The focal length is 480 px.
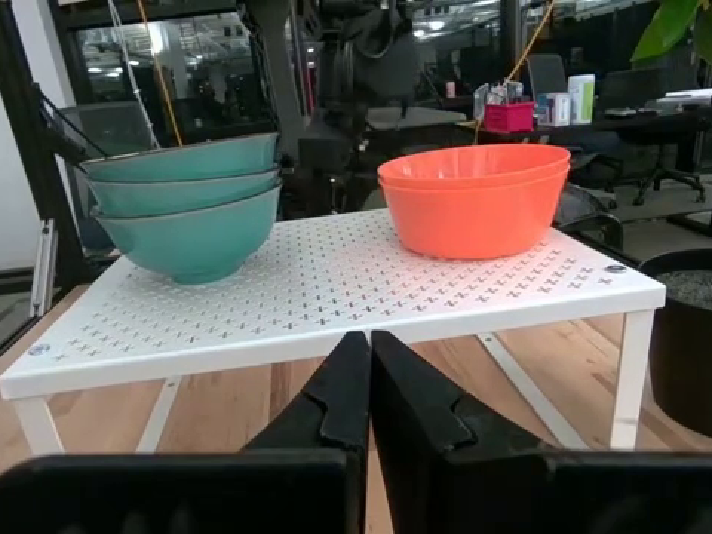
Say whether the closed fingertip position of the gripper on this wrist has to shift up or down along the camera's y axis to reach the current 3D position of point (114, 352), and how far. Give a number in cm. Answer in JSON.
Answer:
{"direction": "down", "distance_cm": 2.3}

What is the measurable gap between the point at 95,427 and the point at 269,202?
0.27 meters

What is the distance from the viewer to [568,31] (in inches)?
144.83

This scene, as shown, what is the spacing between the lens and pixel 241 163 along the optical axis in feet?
0.91

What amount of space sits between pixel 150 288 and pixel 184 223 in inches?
2.98

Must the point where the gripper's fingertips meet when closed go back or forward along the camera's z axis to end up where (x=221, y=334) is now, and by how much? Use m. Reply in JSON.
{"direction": "forward", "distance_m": 0.128}

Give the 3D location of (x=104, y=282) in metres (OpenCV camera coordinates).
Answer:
(-0.180, 0.011, 0.330)

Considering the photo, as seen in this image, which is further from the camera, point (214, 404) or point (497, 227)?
point (214, 404)

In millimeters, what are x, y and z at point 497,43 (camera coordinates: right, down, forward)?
(1076, -1712, 3762)

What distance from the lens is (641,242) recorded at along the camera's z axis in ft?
10.86

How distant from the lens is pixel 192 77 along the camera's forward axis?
3.69 m

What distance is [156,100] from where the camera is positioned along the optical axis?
12.623 ft

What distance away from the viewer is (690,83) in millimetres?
3278

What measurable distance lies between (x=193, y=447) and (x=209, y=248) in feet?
0.58

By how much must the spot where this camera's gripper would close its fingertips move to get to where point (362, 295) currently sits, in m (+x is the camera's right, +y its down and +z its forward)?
(0.000, -0.003, 0.161)

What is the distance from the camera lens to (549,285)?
0.26 meters

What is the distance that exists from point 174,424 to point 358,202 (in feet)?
0.95

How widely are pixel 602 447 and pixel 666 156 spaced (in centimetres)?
427.4

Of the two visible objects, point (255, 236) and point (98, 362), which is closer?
point (98, 362)

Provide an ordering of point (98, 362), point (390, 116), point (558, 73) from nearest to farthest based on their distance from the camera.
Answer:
point (98, 362)
point (390, 116)
point (558, 73)

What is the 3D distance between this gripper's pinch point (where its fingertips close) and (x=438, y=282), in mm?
173

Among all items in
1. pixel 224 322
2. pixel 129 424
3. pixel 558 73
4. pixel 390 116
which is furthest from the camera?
pixel 558 73

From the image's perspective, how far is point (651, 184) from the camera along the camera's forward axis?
378.6 cm

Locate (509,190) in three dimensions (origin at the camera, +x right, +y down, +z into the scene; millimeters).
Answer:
(86, -43, 278)

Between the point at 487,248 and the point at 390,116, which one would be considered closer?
the point at 487,248

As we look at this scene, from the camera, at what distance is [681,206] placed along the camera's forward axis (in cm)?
366.6

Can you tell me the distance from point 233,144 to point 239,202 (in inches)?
1.31
